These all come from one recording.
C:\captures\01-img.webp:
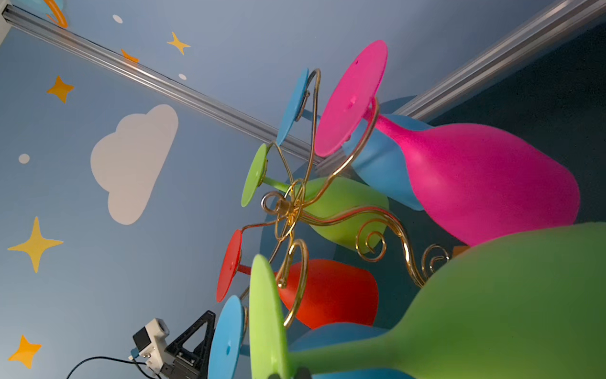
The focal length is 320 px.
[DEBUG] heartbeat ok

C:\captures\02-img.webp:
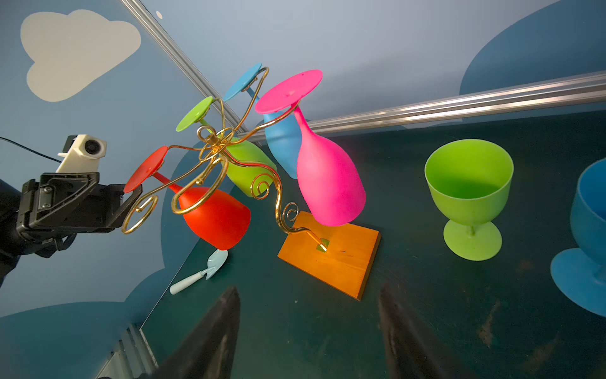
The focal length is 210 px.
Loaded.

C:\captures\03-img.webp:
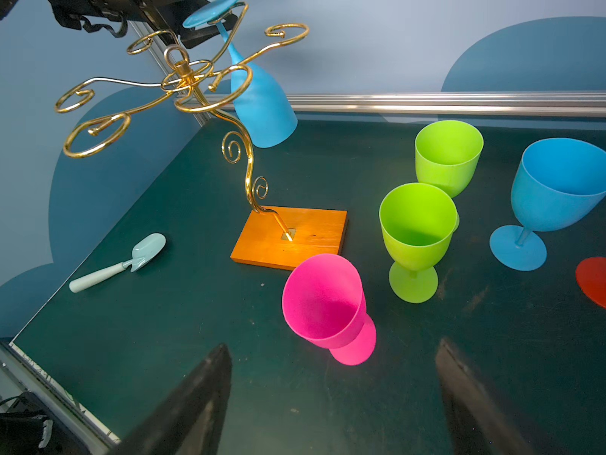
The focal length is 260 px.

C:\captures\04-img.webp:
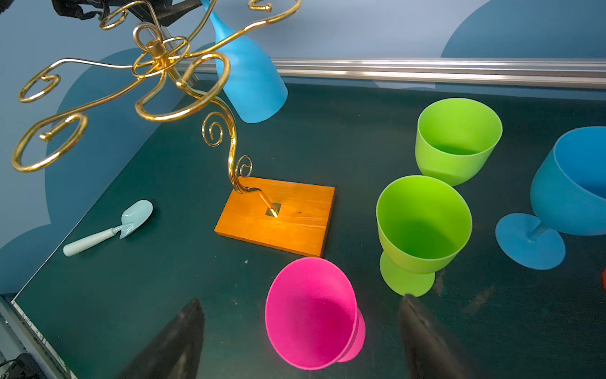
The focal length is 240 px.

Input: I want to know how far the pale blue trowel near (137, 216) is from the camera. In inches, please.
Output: 21.8 inches
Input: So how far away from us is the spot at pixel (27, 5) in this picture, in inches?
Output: 19.0 inches
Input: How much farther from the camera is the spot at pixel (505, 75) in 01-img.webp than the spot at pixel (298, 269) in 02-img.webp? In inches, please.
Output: 3.2 inches
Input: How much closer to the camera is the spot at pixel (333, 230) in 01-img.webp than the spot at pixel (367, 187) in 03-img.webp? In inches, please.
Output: 5.3 inches
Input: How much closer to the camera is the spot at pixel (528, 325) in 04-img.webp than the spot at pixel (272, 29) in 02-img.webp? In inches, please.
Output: 8.3 inches
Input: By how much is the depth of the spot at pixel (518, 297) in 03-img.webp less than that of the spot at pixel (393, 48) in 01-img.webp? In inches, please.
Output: 9.1 inches
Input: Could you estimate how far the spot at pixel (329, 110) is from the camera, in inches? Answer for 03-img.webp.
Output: 24.6 inches
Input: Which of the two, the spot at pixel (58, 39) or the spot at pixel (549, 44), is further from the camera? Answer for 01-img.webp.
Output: the spot at pixel (58, 39)
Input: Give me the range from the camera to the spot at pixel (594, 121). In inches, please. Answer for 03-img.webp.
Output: 16.4 inches
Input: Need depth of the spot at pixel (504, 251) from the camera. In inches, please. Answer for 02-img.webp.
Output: 12.3 inches
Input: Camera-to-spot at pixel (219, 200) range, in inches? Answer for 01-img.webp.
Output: 34.0 inches
